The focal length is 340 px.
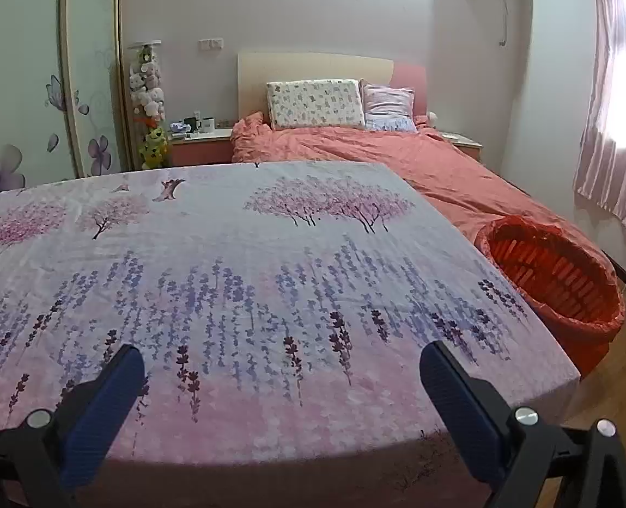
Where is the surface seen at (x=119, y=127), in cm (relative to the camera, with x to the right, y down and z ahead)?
(-137.3, -92.2, 198.2)

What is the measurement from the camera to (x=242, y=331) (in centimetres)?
26.5

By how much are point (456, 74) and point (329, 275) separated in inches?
113.27

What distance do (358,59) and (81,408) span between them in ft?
8.558

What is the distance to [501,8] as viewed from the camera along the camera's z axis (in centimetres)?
208.8

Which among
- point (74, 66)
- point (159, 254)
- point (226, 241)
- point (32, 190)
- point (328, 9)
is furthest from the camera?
point (328, 9)

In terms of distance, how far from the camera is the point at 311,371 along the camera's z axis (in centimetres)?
23.6

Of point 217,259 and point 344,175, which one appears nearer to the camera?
point 217,259

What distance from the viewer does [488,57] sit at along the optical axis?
2.352 metres

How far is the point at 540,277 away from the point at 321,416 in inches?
20.75

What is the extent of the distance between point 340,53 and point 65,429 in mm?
2641

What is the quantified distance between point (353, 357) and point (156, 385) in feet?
0.494

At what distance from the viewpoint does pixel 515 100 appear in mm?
2580

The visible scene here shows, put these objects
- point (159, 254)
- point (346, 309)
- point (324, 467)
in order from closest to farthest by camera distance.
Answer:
1. point (324, 467)
2. point (346, 309)
3. point (159, 254)

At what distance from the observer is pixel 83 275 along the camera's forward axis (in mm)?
304

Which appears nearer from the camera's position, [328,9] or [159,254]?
[159,254]

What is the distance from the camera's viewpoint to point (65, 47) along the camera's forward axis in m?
1.076

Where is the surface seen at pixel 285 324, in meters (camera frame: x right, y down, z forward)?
(-0.023, 0.059, 0.277)

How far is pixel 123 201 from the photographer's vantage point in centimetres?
47.2

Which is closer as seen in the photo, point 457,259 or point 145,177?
point 457,259

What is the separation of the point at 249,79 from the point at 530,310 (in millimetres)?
2297

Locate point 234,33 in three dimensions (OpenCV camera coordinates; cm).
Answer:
(-52.5, -157.4, 195.0)

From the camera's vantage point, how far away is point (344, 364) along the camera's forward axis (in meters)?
0.244
